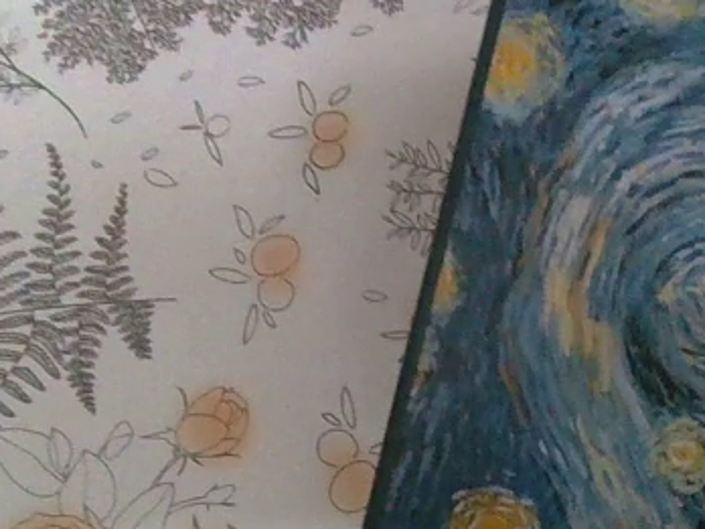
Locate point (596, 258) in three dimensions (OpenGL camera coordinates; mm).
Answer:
(34, 1, -108)

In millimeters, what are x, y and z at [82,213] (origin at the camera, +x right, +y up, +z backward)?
(-73, 14, -222)

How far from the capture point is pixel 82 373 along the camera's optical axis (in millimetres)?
207

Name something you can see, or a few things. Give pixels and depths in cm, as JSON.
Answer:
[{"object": "floral-printed desk", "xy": [59, 288], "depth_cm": 21.6}]

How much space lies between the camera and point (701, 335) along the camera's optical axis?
0.101 metres

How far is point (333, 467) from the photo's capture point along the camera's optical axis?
183 mm

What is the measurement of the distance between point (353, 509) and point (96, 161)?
0.394ft

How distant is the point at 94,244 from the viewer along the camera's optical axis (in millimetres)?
218

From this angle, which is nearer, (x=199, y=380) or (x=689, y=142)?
(x=689, y=142)

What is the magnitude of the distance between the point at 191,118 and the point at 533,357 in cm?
14.5

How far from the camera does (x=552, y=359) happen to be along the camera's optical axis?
0.105 meters

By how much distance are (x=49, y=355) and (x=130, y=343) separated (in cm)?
2.3

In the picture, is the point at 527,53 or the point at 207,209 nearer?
the point at 527,53

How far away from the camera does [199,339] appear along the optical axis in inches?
7.95

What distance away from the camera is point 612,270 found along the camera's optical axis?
107mm

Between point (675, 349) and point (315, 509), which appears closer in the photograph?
point (675, 349)

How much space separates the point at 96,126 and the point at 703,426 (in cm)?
18.6

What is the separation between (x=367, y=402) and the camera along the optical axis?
0.186 m
